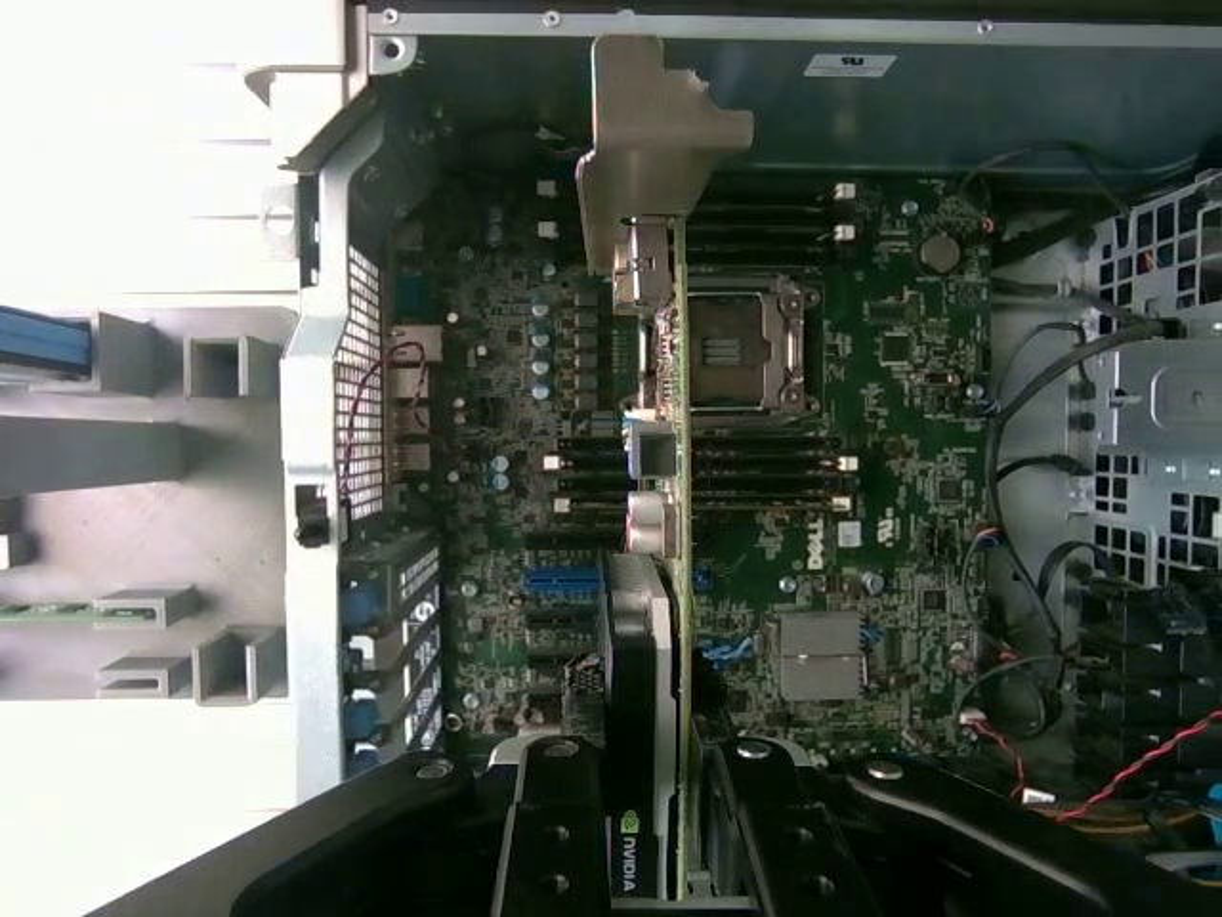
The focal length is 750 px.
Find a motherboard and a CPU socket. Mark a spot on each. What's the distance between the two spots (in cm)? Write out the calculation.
Motherboard: at (804, 390), depth: about 38.9 cm
CPU socket: at (745, 339), depth: about 38.3 cm
Offset in the image plane: about 4.1 cm
Depth offset = 38.9 - 38.3 = 0.6 cm
Distance = sqrt(offset in the image plane^2 + depth offset^2) = sqrt(4.1^2 + 0.6^2) = 4.1 cm
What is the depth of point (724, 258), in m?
0.383
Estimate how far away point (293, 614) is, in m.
0.235
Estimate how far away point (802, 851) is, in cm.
8.1
